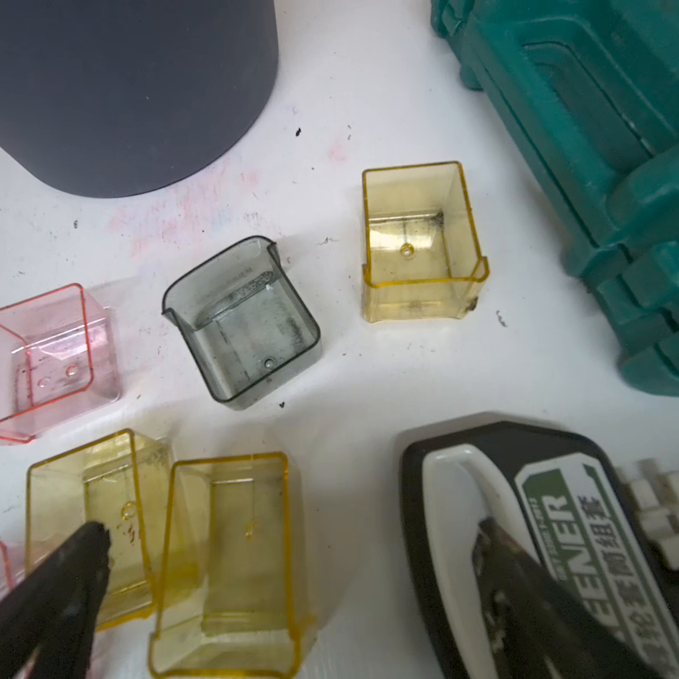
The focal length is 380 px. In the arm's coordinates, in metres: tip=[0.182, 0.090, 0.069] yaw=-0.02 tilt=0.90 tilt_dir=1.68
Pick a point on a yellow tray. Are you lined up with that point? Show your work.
Yellow tray: at (233, 563)
Where the gripper would land if it went straight down: (318, 539)
Gap right in the image: about -0.035 m
Gap up in the image: about -0.009 m
Image right, in the arm's axes = (cos(yaw), sin(yaw)) = (cos(-0.02), sin(-0.02)) = (1.000, -0.020)
Image up, in the arm's axes = (-sin(yaw), cos(yaw)) = (0.020, 1.000)
Move = gap right * image right + gap up * image up = -0.035 * (1.000, -0.020) + (-0.009) * (0.020, 1.000) = (-0.035, -0.008) m
New position = tip + move = (0.182, 0.090) + (-0.035, -0.008) = (0.147, 0.082) m
Length of the move = sqrt((-0.035)^2 + (-0.008)^2) = 0.036 m
Lined up (within 0.02 m)? 0.036 >= 0.02, so no
